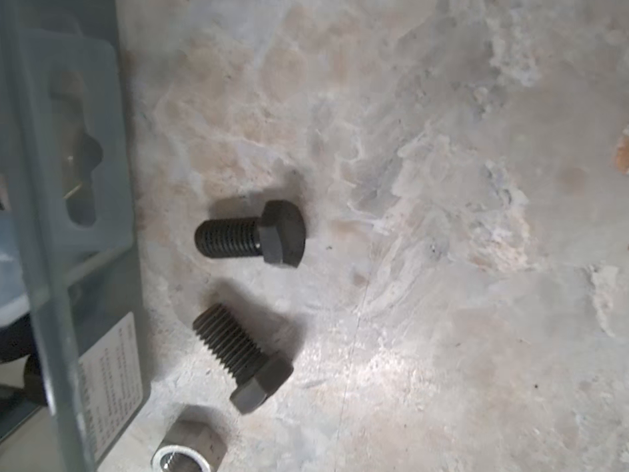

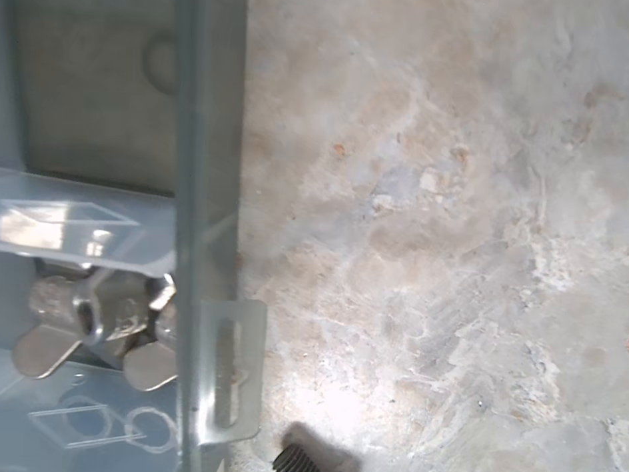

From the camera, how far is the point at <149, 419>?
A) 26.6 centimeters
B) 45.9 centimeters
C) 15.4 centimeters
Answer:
C
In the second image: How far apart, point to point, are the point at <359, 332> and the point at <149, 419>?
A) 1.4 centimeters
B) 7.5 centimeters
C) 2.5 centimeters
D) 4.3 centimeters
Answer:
B
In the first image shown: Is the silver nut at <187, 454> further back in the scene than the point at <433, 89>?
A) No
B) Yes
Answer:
B
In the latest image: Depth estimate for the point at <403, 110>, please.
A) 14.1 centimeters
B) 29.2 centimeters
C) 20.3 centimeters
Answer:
A
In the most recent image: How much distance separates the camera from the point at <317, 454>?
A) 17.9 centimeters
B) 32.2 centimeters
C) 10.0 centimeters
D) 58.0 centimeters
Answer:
A
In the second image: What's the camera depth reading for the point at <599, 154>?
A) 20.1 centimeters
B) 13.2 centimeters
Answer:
B
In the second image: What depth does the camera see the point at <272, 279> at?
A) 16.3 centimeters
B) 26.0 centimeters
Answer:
A
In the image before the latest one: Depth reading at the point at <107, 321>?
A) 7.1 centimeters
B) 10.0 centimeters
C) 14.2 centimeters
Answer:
C
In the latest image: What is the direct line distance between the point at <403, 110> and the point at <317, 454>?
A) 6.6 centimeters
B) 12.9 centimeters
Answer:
B
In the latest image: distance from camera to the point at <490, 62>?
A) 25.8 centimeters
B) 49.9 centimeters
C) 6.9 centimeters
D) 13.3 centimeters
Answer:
D
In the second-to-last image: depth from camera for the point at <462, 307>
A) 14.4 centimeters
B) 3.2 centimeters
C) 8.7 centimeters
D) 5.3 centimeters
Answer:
A
